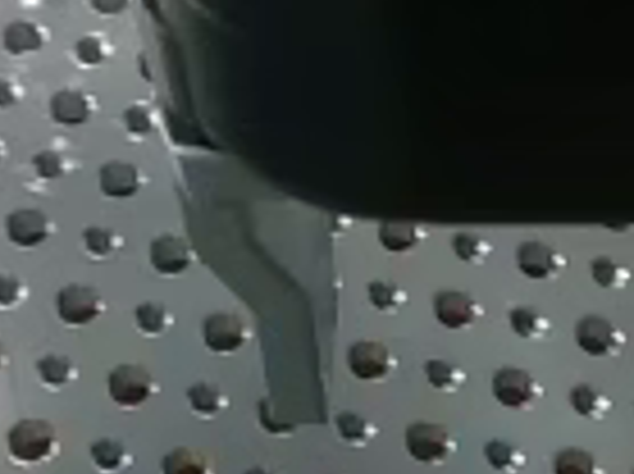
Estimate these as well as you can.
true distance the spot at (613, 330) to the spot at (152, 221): 9.3 cm.
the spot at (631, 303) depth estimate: 26.8 cm.
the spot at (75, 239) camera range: 27.7 cm.
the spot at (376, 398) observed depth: 26.0 cm.
